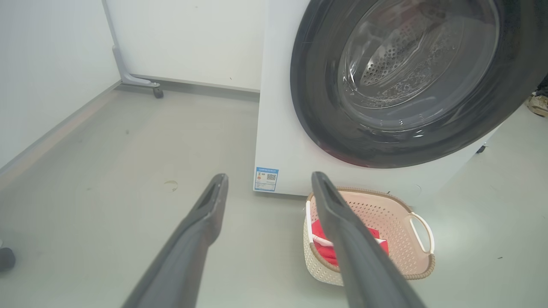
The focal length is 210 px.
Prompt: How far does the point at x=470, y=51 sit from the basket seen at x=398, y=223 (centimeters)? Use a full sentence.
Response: The vector from the basket seen at x=398, y=223 to the point at x=470, y=51 has a length of 45.6 cm.

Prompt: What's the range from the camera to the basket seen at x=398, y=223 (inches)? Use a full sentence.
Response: The camera sees the basket seen at x=398, y=223 at a depth of 24.1 in.

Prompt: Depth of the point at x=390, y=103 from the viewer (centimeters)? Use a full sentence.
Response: The point at x=390, y=103 appears at a camera distance of 51.5 cm.

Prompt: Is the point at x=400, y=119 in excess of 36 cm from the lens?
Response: Yep.

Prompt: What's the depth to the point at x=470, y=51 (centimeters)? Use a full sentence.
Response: The point at x=470, y=51 appears at a camera distance of 40.3 cm.

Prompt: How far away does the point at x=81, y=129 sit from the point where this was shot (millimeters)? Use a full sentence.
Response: From where the picture was taken, the point at x=81, y=129 is about 894 mm away.

